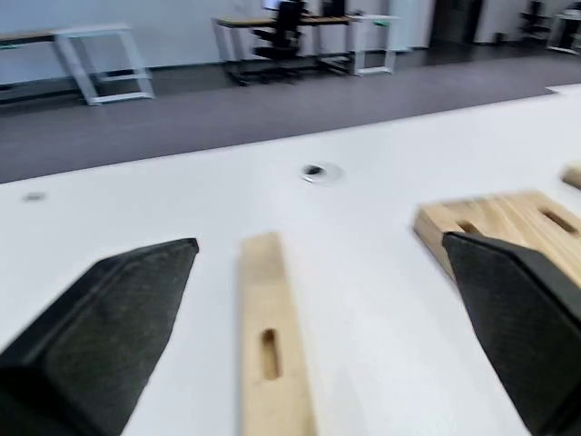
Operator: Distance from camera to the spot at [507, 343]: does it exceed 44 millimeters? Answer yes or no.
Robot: Yes
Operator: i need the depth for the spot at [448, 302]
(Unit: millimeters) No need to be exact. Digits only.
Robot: 228
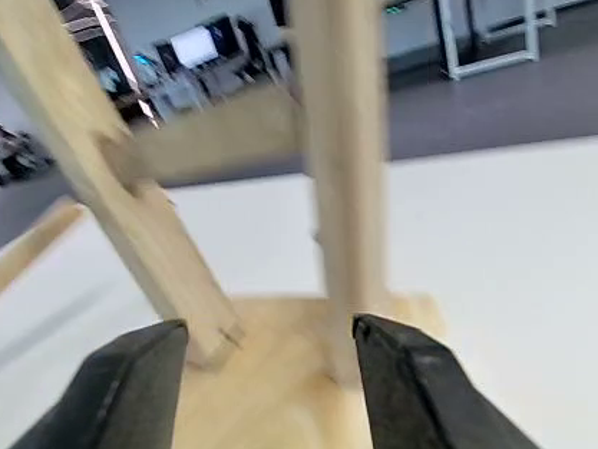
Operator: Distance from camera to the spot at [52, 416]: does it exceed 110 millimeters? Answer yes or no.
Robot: No
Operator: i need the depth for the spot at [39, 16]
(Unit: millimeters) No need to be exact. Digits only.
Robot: 205
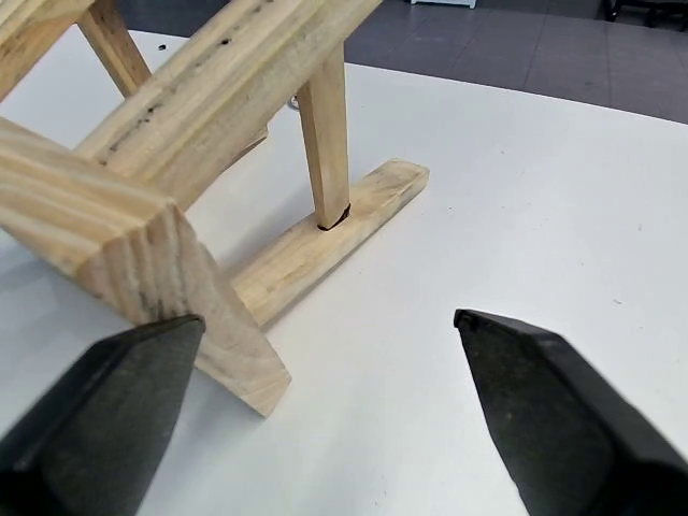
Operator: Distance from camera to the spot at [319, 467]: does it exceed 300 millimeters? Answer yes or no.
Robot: No
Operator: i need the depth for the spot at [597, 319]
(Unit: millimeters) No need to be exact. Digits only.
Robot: 204
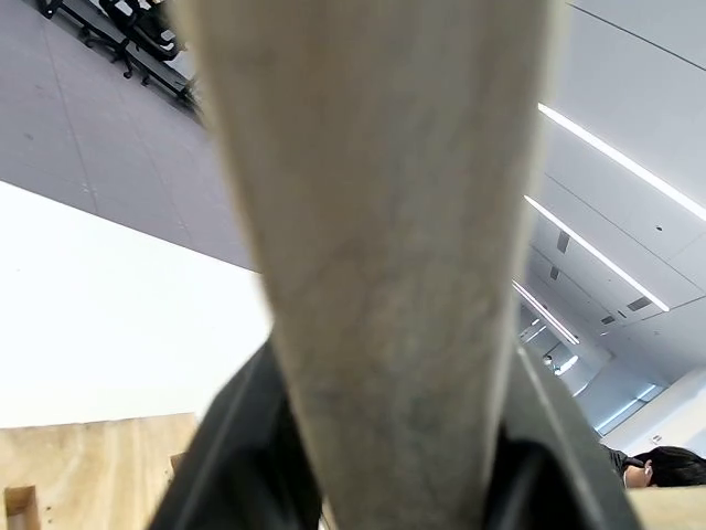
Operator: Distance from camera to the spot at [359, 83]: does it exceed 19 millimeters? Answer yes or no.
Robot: Yes
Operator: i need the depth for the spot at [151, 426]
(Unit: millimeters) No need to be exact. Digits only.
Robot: 299
